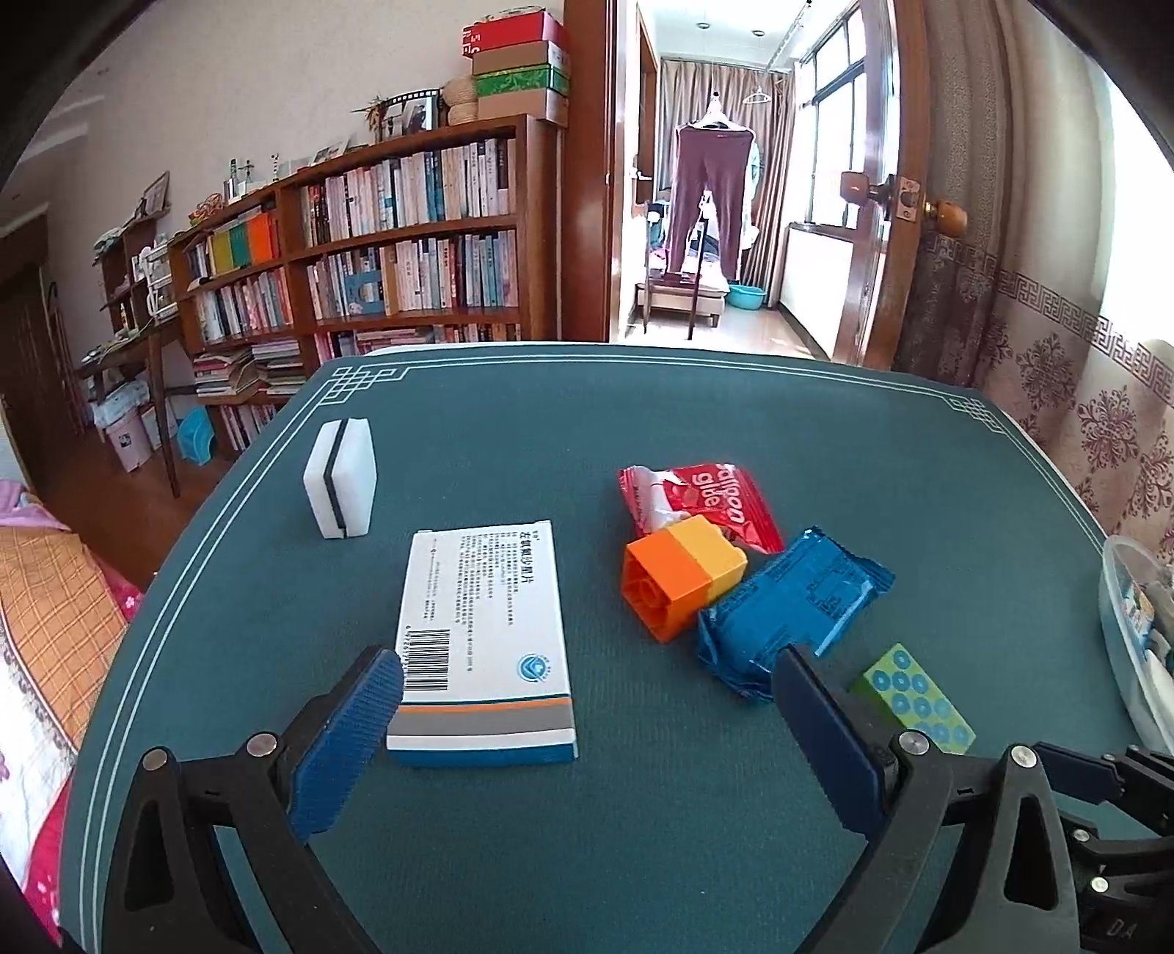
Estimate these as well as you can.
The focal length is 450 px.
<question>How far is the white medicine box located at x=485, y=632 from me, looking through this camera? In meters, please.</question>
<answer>Roughly 0.159m from the viewpoint.</answer>
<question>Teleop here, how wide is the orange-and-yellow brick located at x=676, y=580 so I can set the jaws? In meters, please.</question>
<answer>About 0.049m.</answer>
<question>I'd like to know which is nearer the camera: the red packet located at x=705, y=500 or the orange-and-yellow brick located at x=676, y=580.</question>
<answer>Pretty sure it's the orange-and-yellow brick.</answer>
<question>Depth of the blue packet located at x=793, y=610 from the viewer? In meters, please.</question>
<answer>Roughly 0.164m.</answer>
